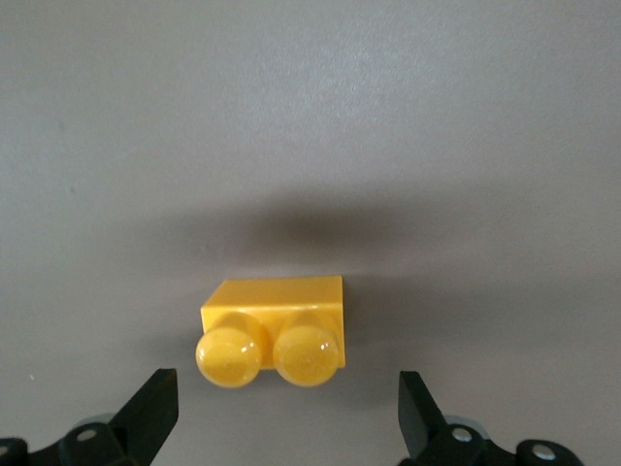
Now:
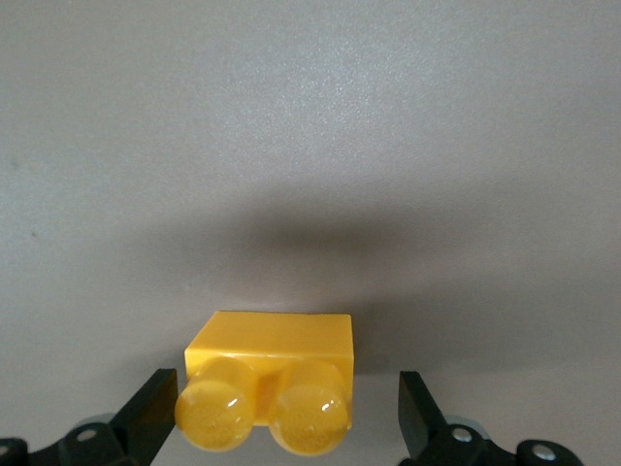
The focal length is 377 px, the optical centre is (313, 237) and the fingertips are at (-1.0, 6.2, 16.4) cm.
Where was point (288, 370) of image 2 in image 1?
[290, 319]
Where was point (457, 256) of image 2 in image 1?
[441, 243]
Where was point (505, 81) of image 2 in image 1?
[495, 95]
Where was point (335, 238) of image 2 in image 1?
[336, 218]
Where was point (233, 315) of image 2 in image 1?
[241, 280]
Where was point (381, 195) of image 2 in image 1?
[380, 184]
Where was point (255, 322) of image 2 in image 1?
[261, 285]
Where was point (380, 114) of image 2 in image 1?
[386, 113]
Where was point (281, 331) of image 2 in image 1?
[283, 290]
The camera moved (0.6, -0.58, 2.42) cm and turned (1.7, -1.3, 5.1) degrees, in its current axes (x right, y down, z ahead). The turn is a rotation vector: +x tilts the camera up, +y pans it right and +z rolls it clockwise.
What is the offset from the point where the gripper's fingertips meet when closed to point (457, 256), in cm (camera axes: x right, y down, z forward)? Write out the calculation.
In image 1: (441, 243)
Lens distortion: small
With the camera's turn undone = (441, 243) rotated by (-1.7, 1.3, -5.1) degrees = (451, 242)
Disparity in y = 242 − 256 = -14 px
Pixels from centre = 242 − 237 = 5 px
Depth = (focal length × move down − pixels from centre × move ahead) ÷ disparity = (377 × (-0.58) − 5 × 2.42) ÷ (-14) = (-218.66 − 12.1) ÷ (-14) = -230.76 ÷ (-14) = 16.5 cm
Right of the camera = (x − centre x) × depth ÷ focal length = (457 − 313) × 16.5 ÷ 377 = 6.3 cm
Down from the camera = (y − centre y) × depth ÷ focal length = (256 − 237) × 16.5 ÷ 377 = 0.8 cm
Offset = (right, down, depth) − fingertips = (6.3, 0.8, 16.5) − (-1.0, 6.2, 16.4) = (7.3, -5.4, 0.1) cm
Between the fingers? no
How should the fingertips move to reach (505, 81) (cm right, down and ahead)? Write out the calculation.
In image 1: (495, 95)
Lens distortion: small
With the camera's turn undone = (495, 95) rotated by (-1.7, 1.3, -5.1) degrees = (491, 90)
Disparity in x = 491 − 505 = -14 px
Pixels from centre = 491 − 313 = 178 px
Depth = (focal length × move right − pixels from centre × move ahead) ÷ disparity = (377 × 0.6 − 178 × 2.42) ÷ (-14) = (226.2 − 430.76) ÷ (-14) = -204.56 ÷ (-14) = 14.6 cm
Right of the camera = (x − centre x) × depth ÷ focal length = (505 − 313) × 14.6 ÷ 377 = 7.4 cm
Down from the camera = (y − centre y) × depth ÷ focal length = (81 − 237) × 14.6 ÷ 377 = -6.0 cm
Offset = (right, down, depth) − fingertips = (7.4, -6.0, 14.6) − (-1.0, 6.2, 16.4) = (8.4, -12.2, -1.8) cm
Between the fingers? no
